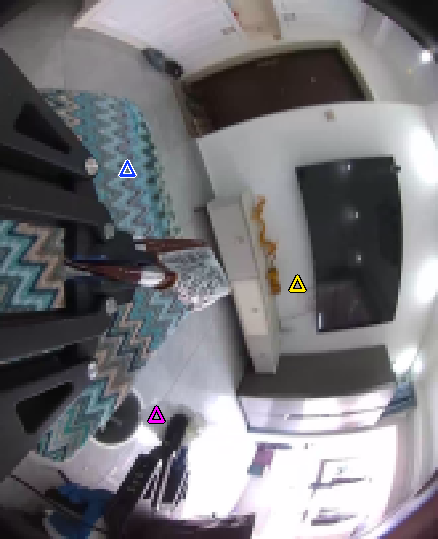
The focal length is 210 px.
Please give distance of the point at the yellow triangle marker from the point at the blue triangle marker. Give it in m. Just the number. 1.73
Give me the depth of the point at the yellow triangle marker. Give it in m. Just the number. 1.75
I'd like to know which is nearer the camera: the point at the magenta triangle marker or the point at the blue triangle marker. point at the magenta triangle marker
